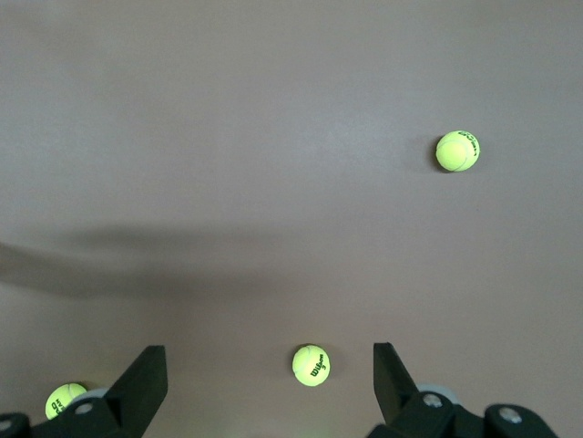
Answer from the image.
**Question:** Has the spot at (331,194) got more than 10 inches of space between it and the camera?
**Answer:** Yes

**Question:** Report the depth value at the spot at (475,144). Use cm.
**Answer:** 56.6 centimetres

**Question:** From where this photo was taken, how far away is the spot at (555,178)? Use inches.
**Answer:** 24.6 inches

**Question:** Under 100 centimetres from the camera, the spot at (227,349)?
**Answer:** Yes

